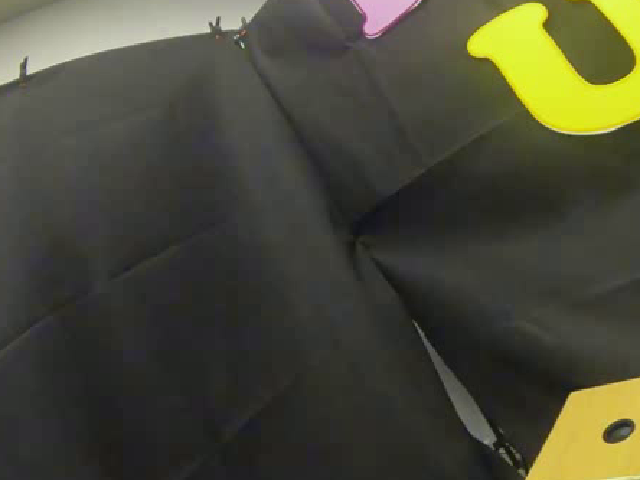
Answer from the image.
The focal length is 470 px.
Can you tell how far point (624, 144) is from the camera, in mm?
633
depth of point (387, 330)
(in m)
0.977
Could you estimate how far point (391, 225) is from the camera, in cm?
100.5
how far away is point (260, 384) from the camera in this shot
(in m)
0.806
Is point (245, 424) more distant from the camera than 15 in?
yes
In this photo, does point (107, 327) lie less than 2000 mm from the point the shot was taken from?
yes
